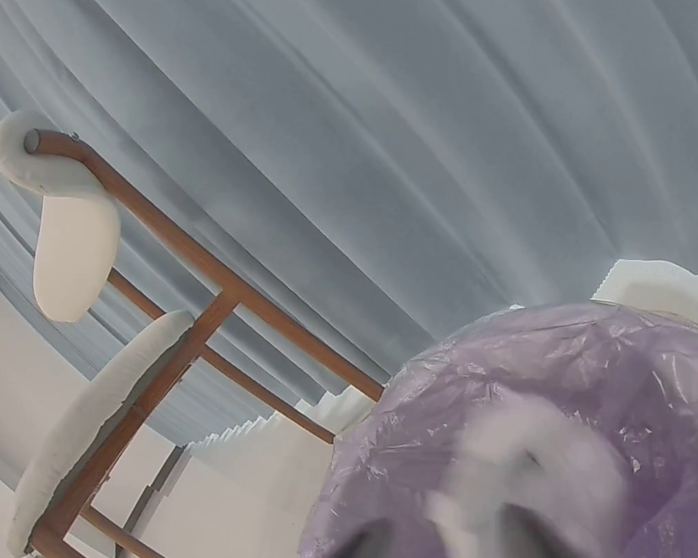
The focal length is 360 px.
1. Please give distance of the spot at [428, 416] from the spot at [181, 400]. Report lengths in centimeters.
I get 186.8 centimeters.
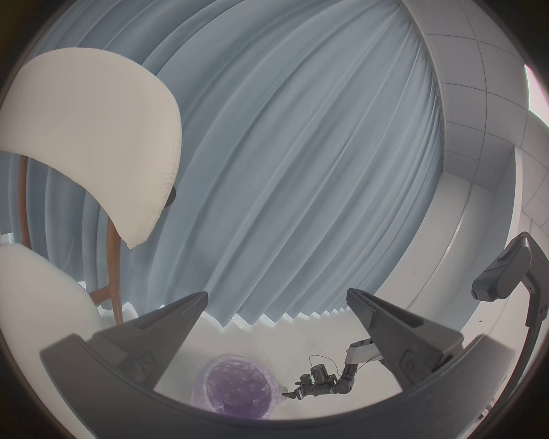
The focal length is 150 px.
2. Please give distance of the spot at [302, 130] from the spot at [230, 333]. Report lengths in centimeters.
I get 99.4 centimeters.
